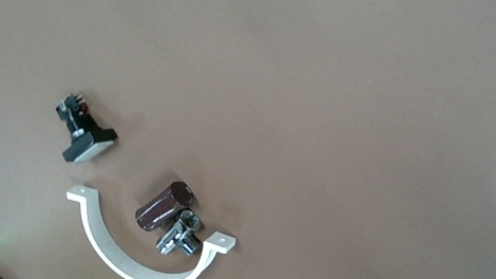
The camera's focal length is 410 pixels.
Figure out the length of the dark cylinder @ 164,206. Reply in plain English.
Approximately 2.6 in.

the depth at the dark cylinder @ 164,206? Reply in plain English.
It's 16.3 in away.

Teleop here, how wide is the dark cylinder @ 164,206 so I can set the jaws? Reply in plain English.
It's about 1.1 in across.

